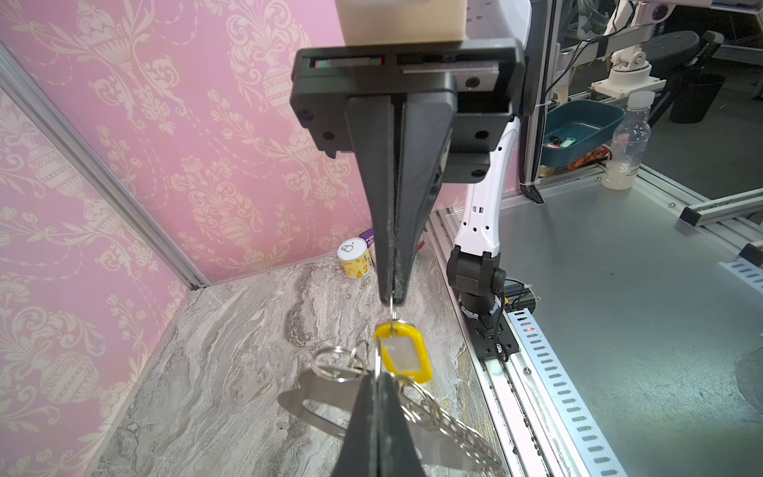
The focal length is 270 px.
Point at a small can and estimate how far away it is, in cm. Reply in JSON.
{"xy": [353, 257], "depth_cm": 63.7}
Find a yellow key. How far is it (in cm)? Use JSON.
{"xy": [404, 355], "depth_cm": 11.9}
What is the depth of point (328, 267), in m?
0.723
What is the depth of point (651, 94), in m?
0.557
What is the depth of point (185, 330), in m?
0.685
